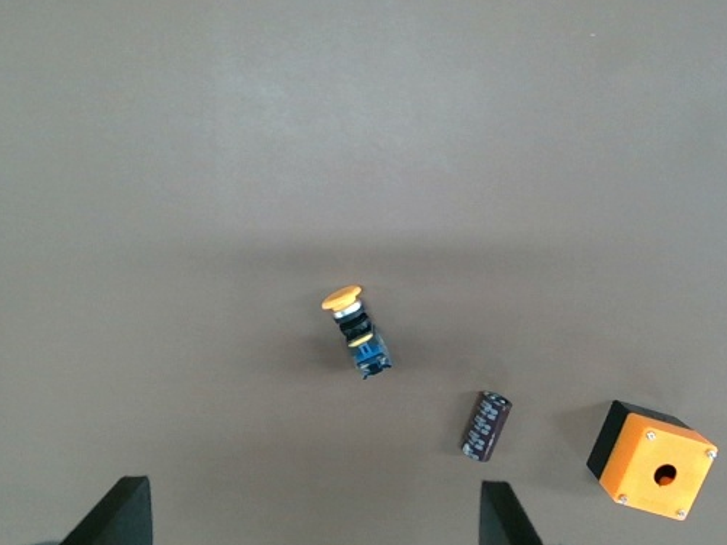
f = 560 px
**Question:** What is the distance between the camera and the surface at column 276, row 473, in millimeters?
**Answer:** 553 mm

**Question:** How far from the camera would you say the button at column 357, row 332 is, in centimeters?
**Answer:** 49.9 cm

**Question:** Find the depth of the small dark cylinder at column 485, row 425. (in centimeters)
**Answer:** 52.3 cm

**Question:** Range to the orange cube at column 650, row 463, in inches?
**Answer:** 19.3 in

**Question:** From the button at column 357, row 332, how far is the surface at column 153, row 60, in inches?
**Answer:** 11.5 in

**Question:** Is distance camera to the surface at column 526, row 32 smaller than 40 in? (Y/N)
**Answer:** Y

